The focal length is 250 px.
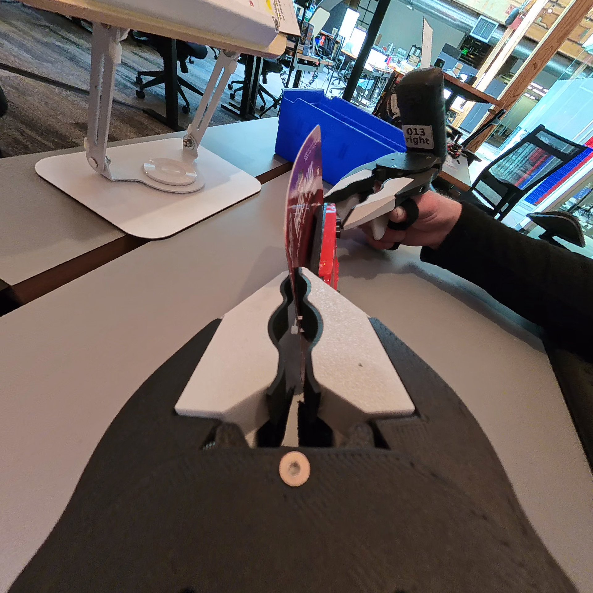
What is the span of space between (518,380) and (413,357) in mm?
335

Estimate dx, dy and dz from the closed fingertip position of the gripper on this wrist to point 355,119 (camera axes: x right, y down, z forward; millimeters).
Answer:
(136, -398, 429)

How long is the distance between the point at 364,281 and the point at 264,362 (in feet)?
0.905

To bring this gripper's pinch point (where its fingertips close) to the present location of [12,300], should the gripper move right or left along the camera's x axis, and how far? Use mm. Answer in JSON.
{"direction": "left", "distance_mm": 209}

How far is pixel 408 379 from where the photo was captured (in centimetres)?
7.2

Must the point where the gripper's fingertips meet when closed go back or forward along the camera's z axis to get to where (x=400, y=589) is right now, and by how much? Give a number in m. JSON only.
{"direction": "back", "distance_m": 0.115}

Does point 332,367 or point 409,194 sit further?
point 409,194

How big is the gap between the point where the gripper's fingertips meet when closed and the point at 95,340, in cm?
15.3

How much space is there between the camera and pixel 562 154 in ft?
5.702

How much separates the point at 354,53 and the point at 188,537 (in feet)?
22.504

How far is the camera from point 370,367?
75mm

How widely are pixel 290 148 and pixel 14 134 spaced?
197.4cm

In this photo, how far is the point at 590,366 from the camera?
341 mm

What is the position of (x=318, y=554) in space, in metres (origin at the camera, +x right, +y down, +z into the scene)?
(0.003, 0.041, 0.039)

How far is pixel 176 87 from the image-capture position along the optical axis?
75.34 inches

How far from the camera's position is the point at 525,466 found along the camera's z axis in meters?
0.229

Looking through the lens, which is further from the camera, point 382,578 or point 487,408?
point 487,408

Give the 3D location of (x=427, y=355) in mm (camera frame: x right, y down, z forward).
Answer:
(147, 66, 280)

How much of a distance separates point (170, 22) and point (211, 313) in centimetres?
22.8

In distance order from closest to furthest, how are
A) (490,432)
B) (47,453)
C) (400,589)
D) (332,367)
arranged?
(400,589) < (332,367) < (47,453) < (490,432)

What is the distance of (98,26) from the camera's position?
0.183 metres

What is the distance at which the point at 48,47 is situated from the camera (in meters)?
2.335

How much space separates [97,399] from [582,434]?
1.528 feet

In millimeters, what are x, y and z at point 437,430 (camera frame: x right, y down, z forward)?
(34, 32, 59)

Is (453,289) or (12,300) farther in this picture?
(453,289)

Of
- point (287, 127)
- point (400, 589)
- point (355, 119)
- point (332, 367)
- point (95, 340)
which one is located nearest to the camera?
point (400, 589)

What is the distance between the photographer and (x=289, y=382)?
0.206m
